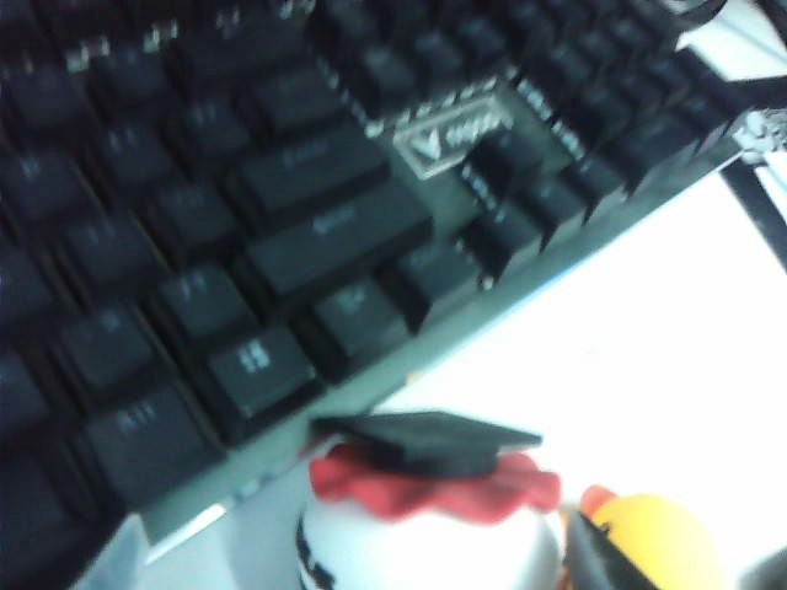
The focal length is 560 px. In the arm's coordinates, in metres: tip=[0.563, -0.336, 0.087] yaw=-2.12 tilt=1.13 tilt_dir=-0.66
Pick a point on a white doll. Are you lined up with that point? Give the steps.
White doll: pixel (424, 523)
Spot straight below the gripper: (345, 526)
Offset right in the picture ≈ 0.013 m
Offset up in the picture ≈ 0.001 m
Picture right, in the arm's axes = (cos(yaw), sin(yaw)) = (cos(-2.12), sin(-2.12)) = (-0.522, -0.853)
Picture up, in the arm's axes = (-sin(yaw), cos(yaw)) = (0.853, -0.522)
Move = offset right × picture right + offset up × picture up = 0.013 × (-0.522, -0.853) + 0.001 × (0.853, -0.522) = (-0.006, -0.012) m
Goal = tip + move = (0.563, -0.336) + (-0.006, -0.012) = (0.557, -0.348) m
Length of the move = √((-0.006)² + (-0.012)²) = 0.013 m
Lined up (within 0.02 m)? 0.013 < 0.02, so yes
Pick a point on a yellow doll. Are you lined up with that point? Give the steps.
Yellow doll: pixel (658, 546)
Spot straight below the gripper: (345, 526)
Offset right in the picture ≈ 0.063 m
Offset up in the picture ≈ 0.001 m
Picture right, in the arm's axes = (cos(yaw), sin(yaw)) = (cos(-2.12), sin(-2.12)) = (-0.522, -0.853)
Picture up, in the arm's axes = (-sin(yaw), cos(yaw)) = (0.853, -0.522)
Move = offset right × picture right + offset up × picture up = 0.063 × (-0.522, -0.853) + 0.001 × (0.853, -0.522) = (-0.032, -0.054) m
Goal = tip + move = (0.563, -0.336) + (-0.032, -0.054) = (0.531, -0.390) m
Length of the move = √((-0.032)² + (-0.054)²) = 0.063 m
Lined up (within 0.02 m)? 0.063 ≥ 0.02, so no
